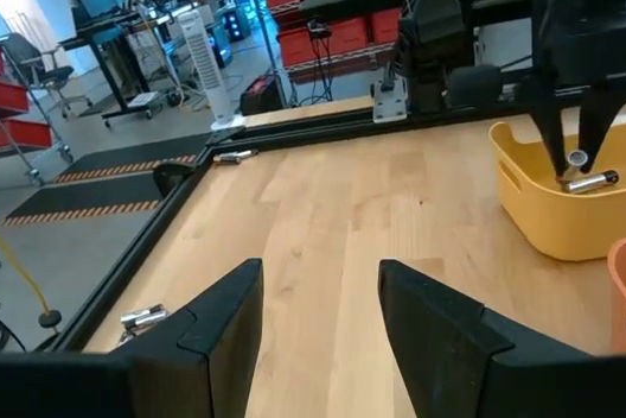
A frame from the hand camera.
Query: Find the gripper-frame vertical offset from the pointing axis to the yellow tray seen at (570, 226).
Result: Down: 6 cm.
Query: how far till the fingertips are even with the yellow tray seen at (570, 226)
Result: 17 cm.
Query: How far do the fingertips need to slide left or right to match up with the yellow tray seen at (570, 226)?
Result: Right: 20 cm.
